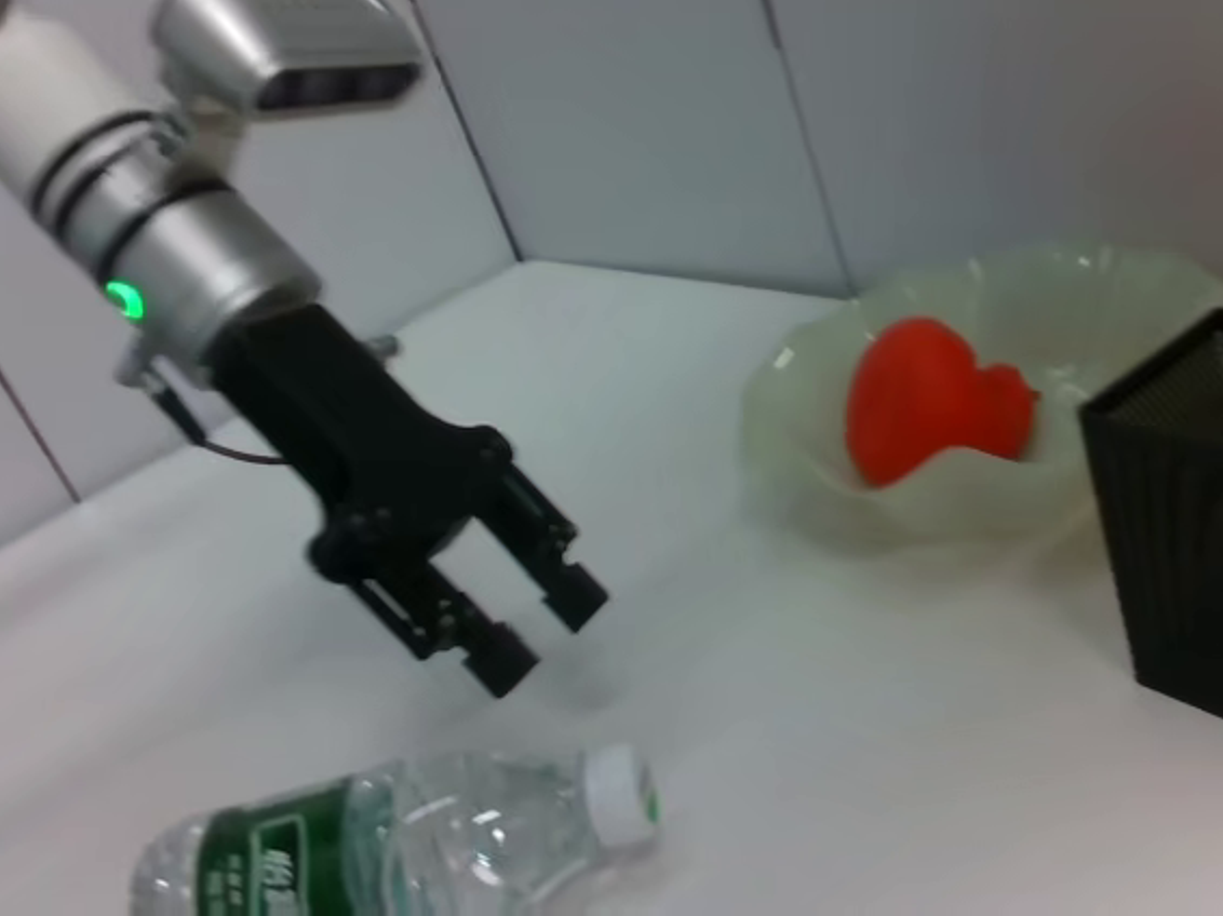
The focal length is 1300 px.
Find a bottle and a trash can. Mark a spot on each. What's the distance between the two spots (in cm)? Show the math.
Bottle: pixel (459, 834), depth ≈ 42.9 cm
Trash can: pixel (1213, 446), depth ≈ 36.7 cm
Offset across the image ≈ 25.5 cm
Depth offset = 42.9 − 36.7 = 6.2 cm
Total distance = √(offset across the image² + depth offset²) = √(25.5² + 6.2²) = 26.2 cm
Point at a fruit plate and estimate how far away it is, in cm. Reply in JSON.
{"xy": [1072, 312], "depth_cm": 63.7}
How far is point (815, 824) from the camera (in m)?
0.44
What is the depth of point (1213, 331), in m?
0.43
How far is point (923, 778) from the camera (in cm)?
44.1
